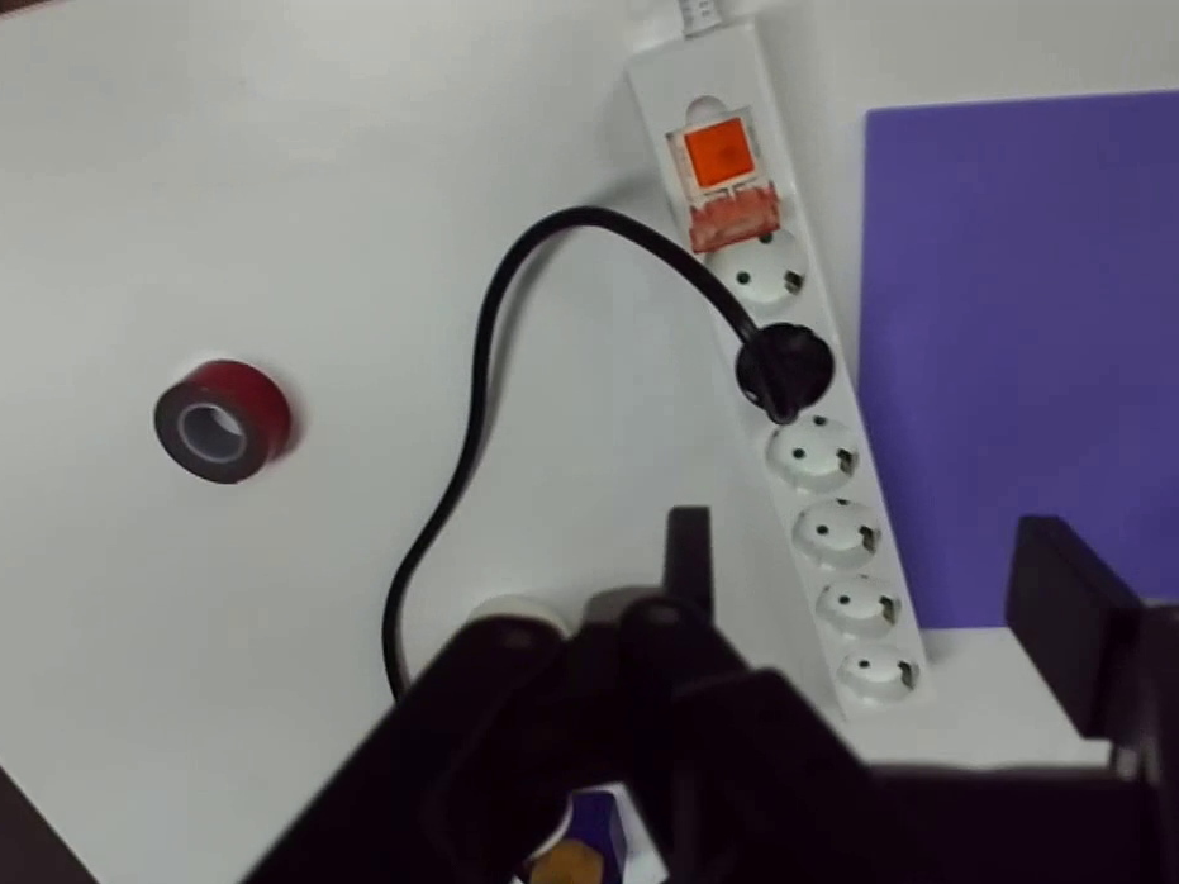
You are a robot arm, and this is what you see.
<question>Would the red tape roll sit on the right once the photo is rotated through 180 degrees?</question>
<answer>yes</answer>
<question>Suppose something hits the black plug on the side opposite the red tape roll. Does the black plug move right or left in the image?</question>
<answer>left</answer>
<question>To move the black plug closer to the middle of the picture, which way would it have to go, left or right?</question>
<answer>left</answer>
<question>Taking image rows numbered from the top, is the row of the long white power strip minus the row of the black plug negative or positive?</question>
<answer>negative</answer>
